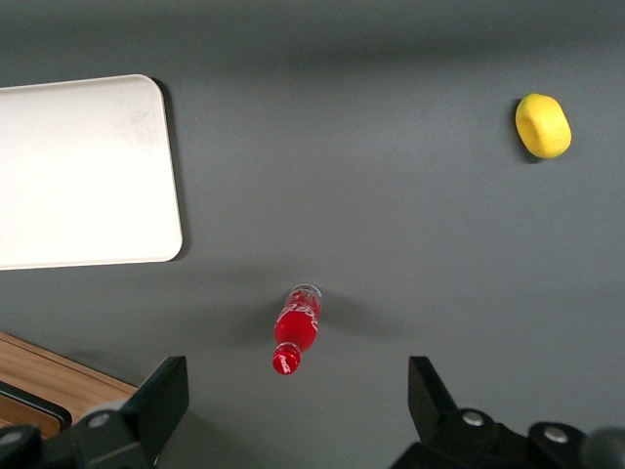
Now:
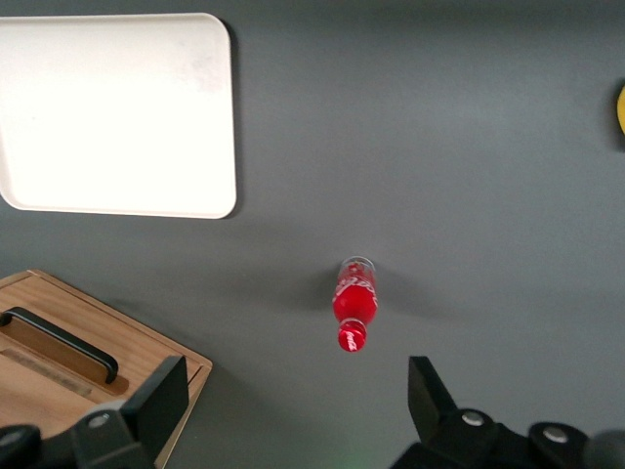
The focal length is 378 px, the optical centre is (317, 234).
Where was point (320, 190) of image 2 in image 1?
[261, 224]
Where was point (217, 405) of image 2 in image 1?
[184, 449]
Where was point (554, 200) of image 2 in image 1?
[477, 213]
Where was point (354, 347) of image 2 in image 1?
[287, 370]
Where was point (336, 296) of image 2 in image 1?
[276, 323]
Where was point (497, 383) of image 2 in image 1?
[454, 395]
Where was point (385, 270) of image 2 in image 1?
[331, 294]
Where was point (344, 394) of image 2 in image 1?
[308, 423]
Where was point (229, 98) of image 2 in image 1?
[167, 147]
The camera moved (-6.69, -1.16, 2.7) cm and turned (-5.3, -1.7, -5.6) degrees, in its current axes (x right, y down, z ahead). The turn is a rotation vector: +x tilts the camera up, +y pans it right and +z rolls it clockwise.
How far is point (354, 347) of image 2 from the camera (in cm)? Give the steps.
In image 1: (287, 370)
Lens distortion: small
Without the rotation = (287, 370) rotated by (5.3, 1.7, 5.6) degrees = (288, 329)
Parallax in x = 288 − 354 = -66 px
Pixels from centre = 288 − 317 = -29 px
Depth = (focal length × move right − pixels from centre × move ahead) / parallax = (378 × (-6.69) − (-29) × 2.7) / (-66) = (-2528.82 − (-78.3)) / (-66) = -2450.52 / (-66) = 37.1 cm
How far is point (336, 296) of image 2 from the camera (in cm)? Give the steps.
In image 1: (276, 323)
Lens distortion: small
Without the rotation = (276, 323) rotated by (5.3, 1.7, 5.6) degrees = (281, 283)
Parallax in x = 281 − 336 = -55 px
Pixels from centre = 281 − 317 = -36 px
Depth = (focal length × move right − pixels from centre × move ahead) / parallax = (378 × (-6.69) − (-36) × 2.7) / (-55) = (-2528.82 − (-97.2)) / (-55) = -2431.62 / (-55) = 44.2 cm
